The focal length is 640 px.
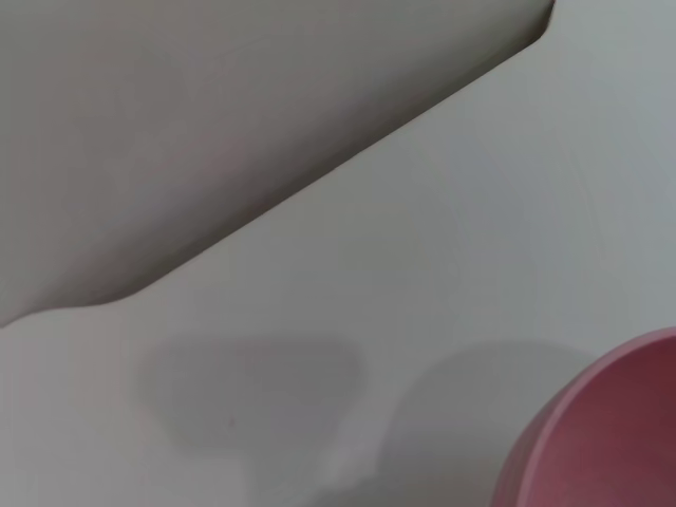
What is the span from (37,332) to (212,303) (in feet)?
0.28

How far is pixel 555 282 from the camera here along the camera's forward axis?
0.32m

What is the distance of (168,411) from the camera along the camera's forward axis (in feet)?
0.96

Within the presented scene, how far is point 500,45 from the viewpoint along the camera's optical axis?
436mm

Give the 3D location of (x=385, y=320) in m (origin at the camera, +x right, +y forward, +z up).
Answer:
(0.026, 0.315, -0.032)

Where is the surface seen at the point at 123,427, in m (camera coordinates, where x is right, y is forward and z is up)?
(-0.093, 0.291, -0.077)

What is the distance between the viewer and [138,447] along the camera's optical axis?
11.27 inches

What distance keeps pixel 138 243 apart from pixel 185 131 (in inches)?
2.78

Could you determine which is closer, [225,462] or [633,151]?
[225,462]

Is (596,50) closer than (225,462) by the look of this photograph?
No

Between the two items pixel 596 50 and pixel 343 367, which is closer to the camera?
pixel 343 367

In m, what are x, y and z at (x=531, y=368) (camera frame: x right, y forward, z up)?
(0.093, 0.301, -0.052)

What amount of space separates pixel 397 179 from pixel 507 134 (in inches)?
2.84

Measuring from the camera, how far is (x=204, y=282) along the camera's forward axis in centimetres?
32.9

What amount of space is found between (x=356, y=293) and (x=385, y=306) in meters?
0.02

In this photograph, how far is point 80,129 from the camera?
0.876 feet

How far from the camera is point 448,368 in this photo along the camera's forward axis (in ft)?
0.99

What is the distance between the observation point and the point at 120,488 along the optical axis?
0.28m

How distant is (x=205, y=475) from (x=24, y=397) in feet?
0.31

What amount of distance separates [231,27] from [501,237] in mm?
169

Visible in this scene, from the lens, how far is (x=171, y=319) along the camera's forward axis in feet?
1.04
